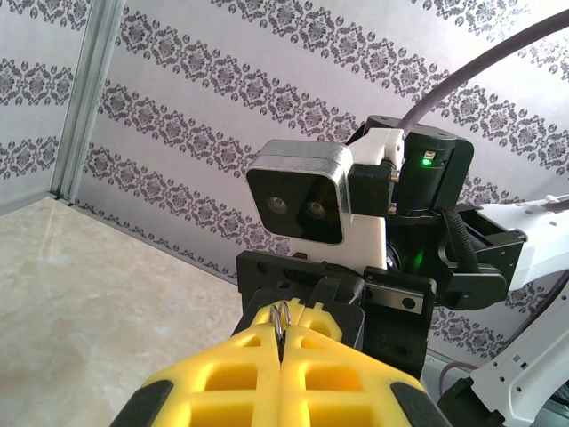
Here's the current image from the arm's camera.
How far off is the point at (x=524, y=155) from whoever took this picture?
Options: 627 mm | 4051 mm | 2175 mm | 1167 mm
627 mm
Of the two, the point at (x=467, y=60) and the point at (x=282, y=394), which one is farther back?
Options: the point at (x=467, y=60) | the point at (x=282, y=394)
the point at (x=467, y=60)
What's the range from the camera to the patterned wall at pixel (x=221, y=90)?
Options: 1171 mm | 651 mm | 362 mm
651 mm
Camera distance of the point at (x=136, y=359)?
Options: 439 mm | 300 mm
439 mm
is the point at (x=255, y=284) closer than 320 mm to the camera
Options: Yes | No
Yes
